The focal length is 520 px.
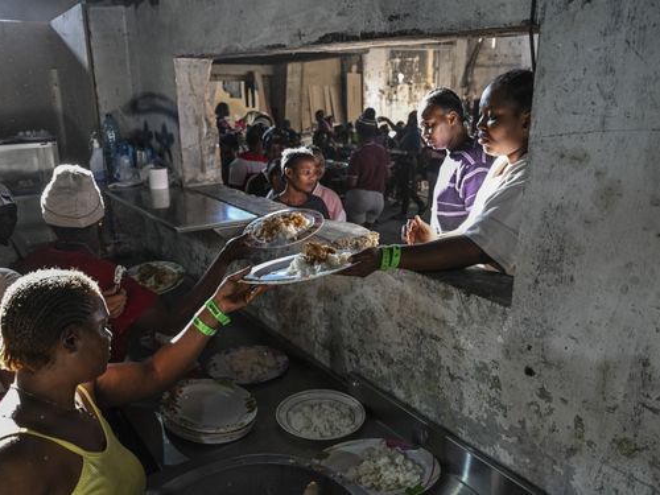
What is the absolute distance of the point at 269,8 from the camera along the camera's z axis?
9.99 feet

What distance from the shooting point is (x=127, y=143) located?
206 inches

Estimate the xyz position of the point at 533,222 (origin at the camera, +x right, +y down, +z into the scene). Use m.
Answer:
(0.65, -0.08, 1.67)

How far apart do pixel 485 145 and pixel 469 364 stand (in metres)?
0.99

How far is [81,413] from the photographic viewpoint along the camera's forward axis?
1.66 metres

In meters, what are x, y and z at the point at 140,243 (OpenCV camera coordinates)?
(-1.89, -0.04, 5.24)

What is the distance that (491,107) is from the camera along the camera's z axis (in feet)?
7.44

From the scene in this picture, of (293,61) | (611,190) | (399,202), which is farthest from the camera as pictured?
(293,61)

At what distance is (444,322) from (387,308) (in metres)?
0.34

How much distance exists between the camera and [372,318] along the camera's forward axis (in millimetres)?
2466

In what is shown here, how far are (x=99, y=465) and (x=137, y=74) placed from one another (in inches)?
170

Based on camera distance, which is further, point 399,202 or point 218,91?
point 218,91

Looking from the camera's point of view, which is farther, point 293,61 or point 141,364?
point 293,61

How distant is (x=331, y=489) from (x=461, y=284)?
2.91ft

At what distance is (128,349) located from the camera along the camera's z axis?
3.23m

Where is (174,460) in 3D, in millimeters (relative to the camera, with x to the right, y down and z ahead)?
(-664, 909, 2242)

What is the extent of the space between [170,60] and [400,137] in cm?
822

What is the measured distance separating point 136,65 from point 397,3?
3.68 metres

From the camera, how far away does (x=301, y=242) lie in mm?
2643

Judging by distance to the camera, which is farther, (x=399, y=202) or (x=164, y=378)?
(x=399, y=202)

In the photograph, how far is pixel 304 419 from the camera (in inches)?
94.7

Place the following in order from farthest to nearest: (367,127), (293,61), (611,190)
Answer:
(293,61) → (367,127) → (611,190)

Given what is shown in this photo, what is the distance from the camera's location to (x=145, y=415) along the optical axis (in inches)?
101
